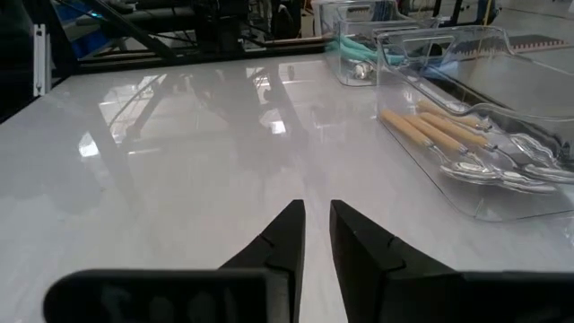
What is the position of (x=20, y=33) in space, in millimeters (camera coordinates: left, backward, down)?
(584, -623, -281)

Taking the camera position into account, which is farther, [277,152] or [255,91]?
[255,91]

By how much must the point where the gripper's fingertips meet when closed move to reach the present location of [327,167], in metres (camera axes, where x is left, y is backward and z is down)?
(-0.032, -0.220, -0.014)

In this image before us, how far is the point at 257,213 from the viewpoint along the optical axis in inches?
10.86

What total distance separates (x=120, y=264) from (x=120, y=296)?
0.790 ft

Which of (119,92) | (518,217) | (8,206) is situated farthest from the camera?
(119,92)

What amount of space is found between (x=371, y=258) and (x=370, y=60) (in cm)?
57.8

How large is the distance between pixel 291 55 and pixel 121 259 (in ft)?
1.969

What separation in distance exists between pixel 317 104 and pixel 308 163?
167 millimetres

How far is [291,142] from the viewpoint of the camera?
377mm

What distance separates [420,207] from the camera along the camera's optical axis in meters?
0.271

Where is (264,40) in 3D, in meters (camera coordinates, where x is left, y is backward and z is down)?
(0.065, -0.723, -0.307)

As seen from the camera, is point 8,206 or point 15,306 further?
point 8,206

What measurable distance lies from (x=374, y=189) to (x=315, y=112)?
7.48 inches

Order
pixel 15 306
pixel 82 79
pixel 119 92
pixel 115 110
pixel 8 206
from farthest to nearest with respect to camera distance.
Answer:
pixel 82 79 → pixel 119 92 → pixel 115 110 → pixel 8 206 → pixel 15 306

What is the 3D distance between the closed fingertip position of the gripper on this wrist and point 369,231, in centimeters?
3.3

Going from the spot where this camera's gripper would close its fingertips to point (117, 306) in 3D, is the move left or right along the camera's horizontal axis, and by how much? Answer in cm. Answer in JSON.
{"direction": "left", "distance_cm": 3.1}

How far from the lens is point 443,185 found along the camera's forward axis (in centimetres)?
29.4

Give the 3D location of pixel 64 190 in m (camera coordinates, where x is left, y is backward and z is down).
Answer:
(0.248, -0.314, 0.030)

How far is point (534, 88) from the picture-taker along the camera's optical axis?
0.406 meters

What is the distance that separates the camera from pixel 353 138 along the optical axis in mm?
378

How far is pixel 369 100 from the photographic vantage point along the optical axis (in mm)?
471

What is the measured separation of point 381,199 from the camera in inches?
11.14

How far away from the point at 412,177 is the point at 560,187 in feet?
0.438

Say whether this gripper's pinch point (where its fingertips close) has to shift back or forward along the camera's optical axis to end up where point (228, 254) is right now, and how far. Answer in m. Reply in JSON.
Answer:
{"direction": "forward", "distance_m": 0.129}

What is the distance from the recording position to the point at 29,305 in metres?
0.209
